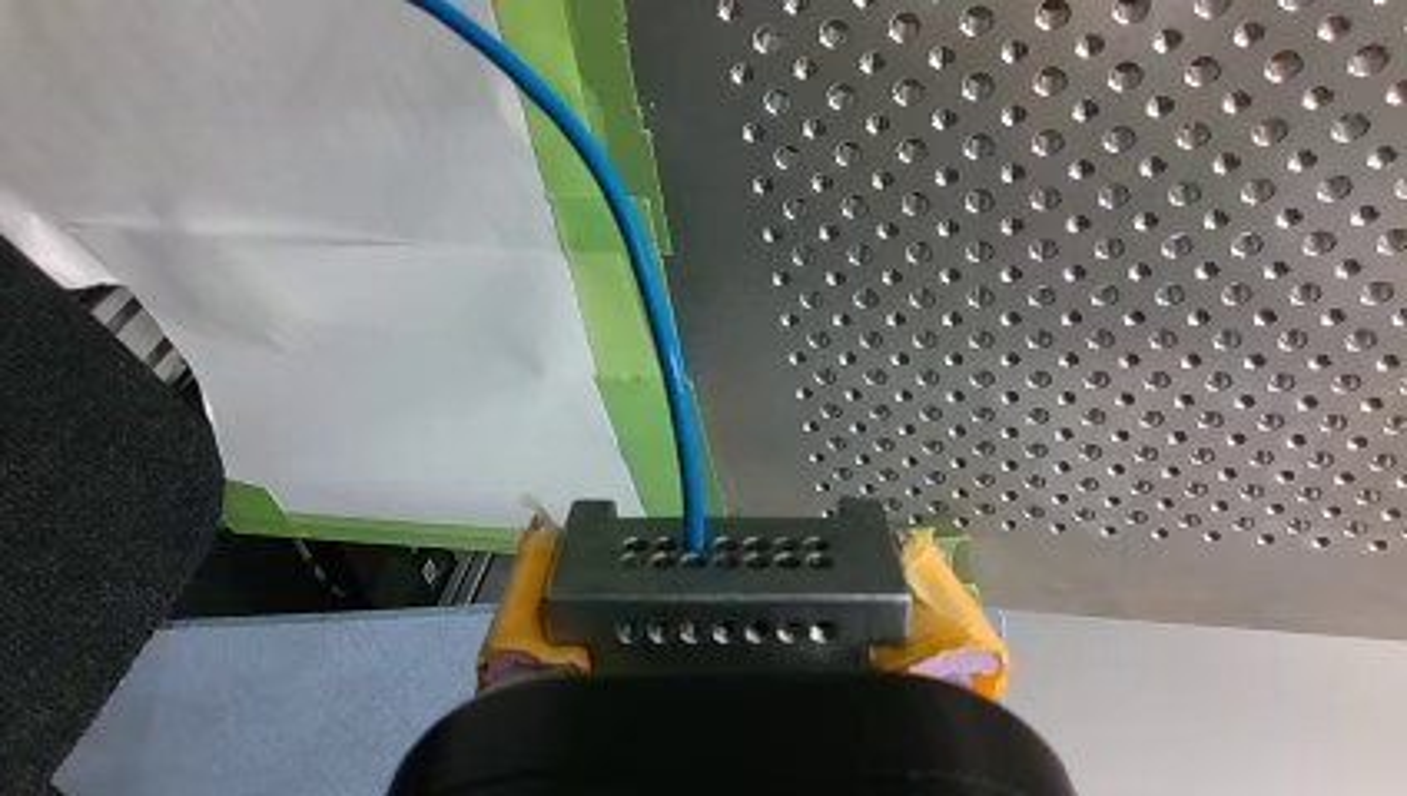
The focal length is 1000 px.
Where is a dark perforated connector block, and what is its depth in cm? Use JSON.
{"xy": [784, 601], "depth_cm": 11.1}
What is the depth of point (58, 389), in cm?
50.1
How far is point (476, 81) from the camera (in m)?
0.338
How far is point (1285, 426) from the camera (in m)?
0.363
